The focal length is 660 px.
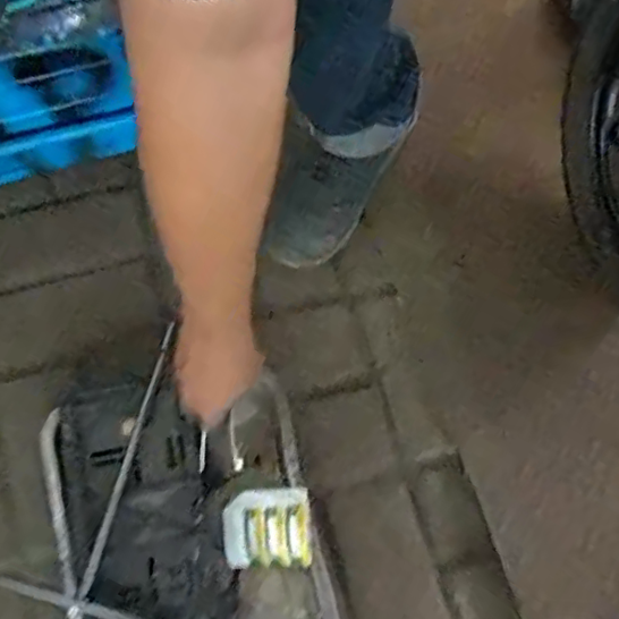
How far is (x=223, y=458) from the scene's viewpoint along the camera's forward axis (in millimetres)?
683

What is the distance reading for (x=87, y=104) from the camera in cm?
76.1

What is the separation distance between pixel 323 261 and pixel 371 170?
121mm

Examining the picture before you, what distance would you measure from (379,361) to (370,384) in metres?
0.031

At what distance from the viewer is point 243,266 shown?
453 millimetres

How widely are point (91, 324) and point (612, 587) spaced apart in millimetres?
642

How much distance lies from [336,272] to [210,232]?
41.1 cm

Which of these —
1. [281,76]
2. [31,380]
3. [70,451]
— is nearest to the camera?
[281,76]

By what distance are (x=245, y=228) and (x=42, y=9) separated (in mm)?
428

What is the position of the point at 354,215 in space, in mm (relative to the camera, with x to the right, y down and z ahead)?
(51, -109, 817)

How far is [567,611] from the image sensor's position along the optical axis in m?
0.698

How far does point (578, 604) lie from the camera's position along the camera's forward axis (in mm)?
700

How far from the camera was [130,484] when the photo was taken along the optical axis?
25.29 inches

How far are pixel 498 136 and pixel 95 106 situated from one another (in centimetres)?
53.2

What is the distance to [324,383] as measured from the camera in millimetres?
776

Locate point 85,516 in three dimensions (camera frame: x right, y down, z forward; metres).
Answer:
(-0.228, 0.210, 0.641)

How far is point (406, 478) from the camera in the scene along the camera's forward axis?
74.9cm

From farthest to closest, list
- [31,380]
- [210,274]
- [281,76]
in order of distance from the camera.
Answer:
[31,380] > [210,274] > [281,76]

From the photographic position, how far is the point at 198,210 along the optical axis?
15.52 inches

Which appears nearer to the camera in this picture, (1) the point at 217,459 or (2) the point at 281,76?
(2) the point at 281,76

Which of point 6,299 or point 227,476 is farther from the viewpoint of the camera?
point 6,299

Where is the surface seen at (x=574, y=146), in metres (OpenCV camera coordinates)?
(0.285, -0.173, 0.775)
